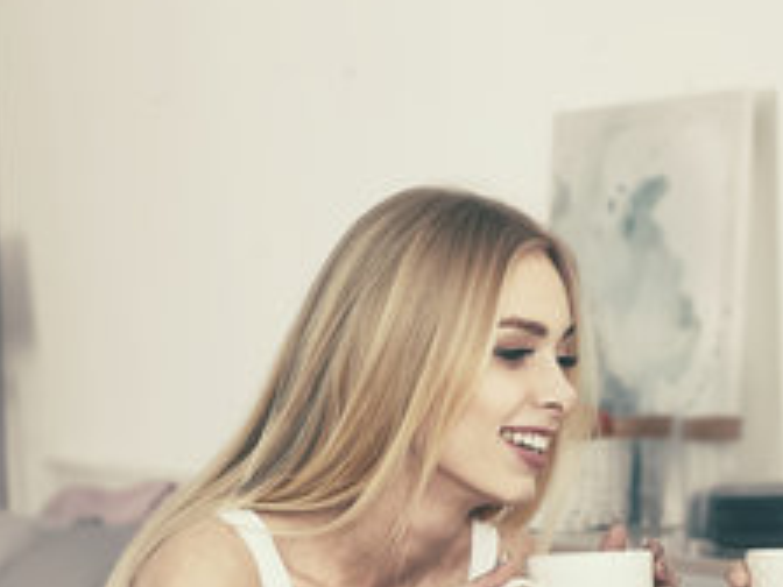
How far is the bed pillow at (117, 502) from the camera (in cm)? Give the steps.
Edge pixels: (44, 503), (167, 499)
Real size ≈ 26.6 cm
Size in the image = √((167 − 44)² + (503 − 499)²) = 123 px
Focal length ≈ 2350 px
Distance from the camera = focal length × real size / size in the image = 2350 × 26.6 / 123 = 508.2 cm
